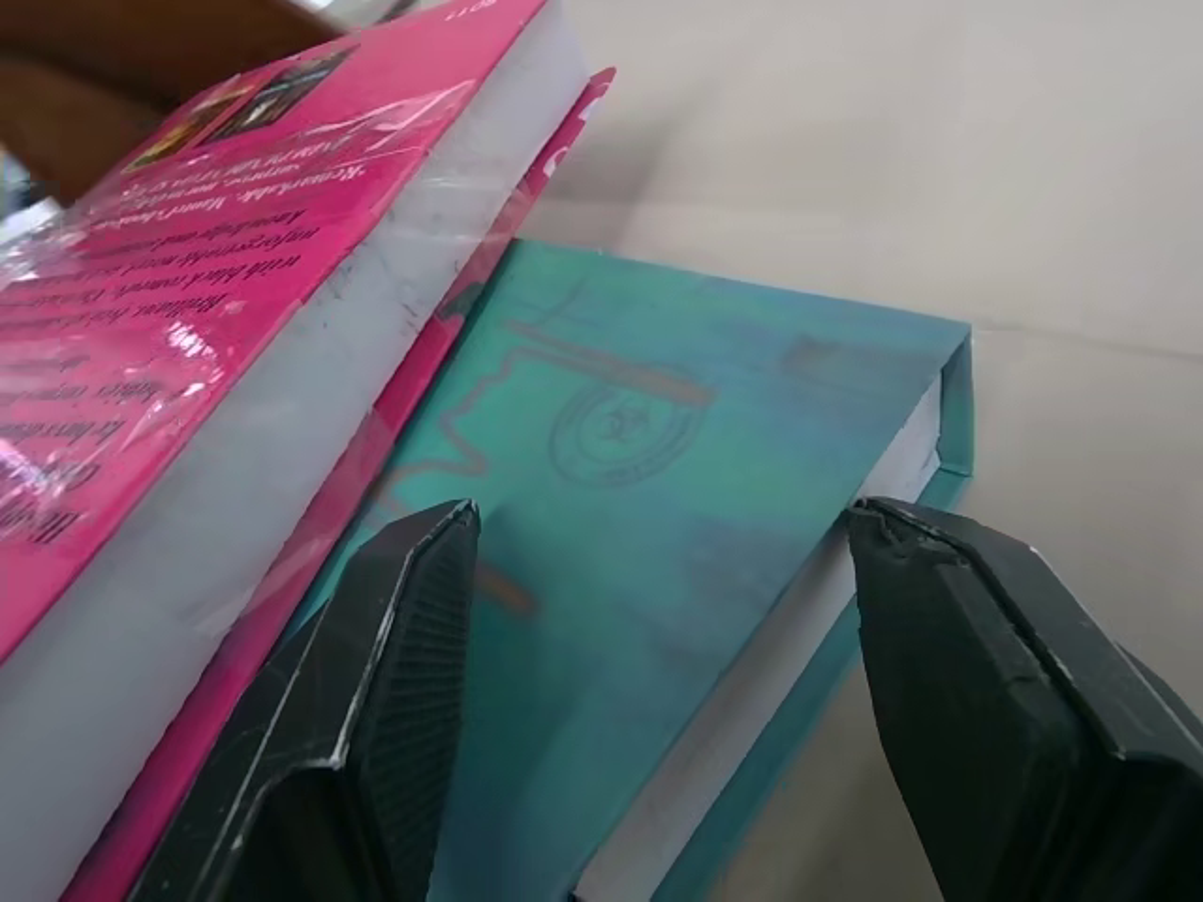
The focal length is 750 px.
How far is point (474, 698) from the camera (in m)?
0.094
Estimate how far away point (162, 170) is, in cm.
20.6
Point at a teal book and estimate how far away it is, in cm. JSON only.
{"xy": [662, 436], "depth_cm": 10.8}
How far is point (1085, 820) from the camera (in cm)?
5.7
